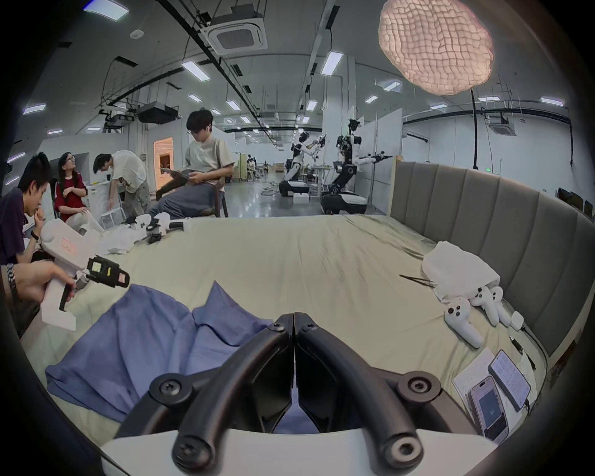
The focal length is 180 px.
Distance from camera to point (182, 354): does it exceed 0.09 metres?
=> yes
Along the viewing direction, how far away is point (225, 376) (meters)? A rough figure will do.
=> 0.05 metres
what is distance of point (342, 372) to the camera
I need it in meters. A rough figure will do.
=> 0.05 metres
